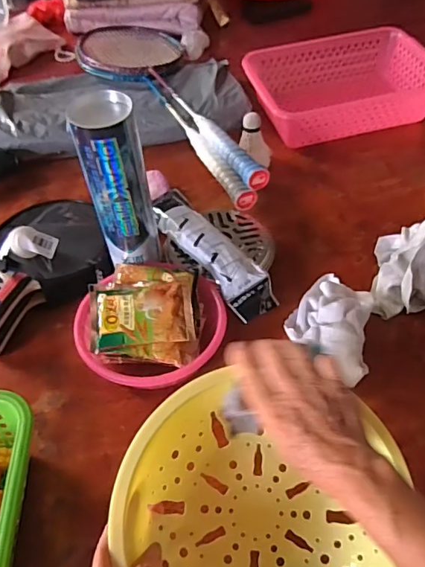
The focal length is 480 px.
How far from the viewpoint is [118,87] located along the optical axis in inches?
37.19

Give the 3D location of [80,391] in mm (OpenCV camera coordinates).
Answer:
(-155, 129, 552)

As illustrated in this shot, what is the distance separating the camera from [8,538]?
373 mm

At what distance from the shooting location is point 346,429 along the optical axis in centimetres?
34.9

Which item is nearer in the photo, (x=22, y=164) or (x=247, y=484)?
(x=247, y=484)

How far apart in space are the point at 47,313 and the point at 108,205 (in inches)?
6.80

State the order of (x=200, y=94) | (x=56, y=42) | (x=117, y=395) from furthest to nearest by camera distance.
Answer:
(x=56, y=42) > (x=200, y=94) > (x=117, y=395)

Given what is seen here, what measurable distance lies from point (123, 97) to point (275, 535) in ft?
1.48

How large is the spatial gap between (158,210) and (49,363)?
244 mm

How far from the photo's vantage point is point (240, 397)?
387mm

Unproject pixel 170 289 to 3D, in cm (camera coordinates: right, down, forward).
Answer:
(-4.7, 1.0, 55.6)

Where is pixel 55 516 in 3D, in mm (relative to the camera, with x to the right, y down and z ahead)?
(-156, 233, 449)

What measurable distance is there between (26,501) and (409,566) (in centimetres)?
36.6

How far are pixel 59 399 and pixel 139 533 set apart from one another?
0.712 feet

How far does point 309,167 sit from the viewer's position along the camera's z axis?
797 millimetres

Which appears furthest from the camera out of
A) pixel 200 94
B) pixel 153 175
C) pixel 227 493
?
pixel 200 94

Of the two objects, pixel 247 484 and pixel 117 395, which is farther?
pixel 117 395

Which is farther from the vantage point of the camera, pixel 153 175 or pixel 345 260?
pixel 153 175

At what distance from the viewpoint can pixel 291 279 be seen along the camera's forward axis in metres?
0.64

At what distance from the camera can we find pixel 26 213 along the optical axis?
2.317ft

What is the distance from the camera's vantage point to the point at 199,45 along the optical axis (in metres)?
1.04

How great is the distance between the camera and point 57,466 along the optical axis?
18.86 inches

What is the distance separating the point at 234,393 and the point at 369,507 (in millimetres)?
139
